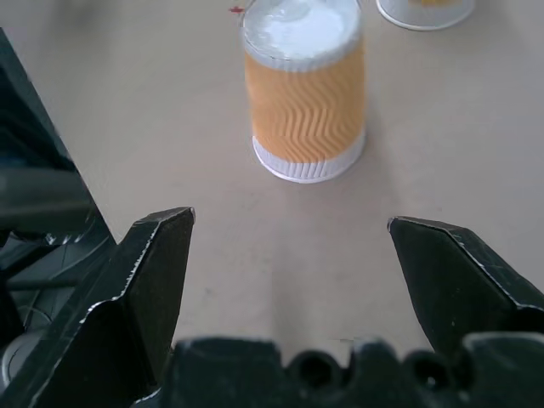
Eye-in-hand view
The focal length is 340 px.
the surface at (112, 201) range from camera: 9 in
the surface at (399, 121) z-depth: 8 in
farthest of the surface at (127, 30) and the surface at (305, 56): the surface at (127, 30)
the surface at (181, 168) camera range: 9 in
farther from camera (the surface at (260, 206) vs the surface at (149, 15)): the surface at (149, 15)
distance the surface at (399, 121) to the surface at (112, 201): 8 in
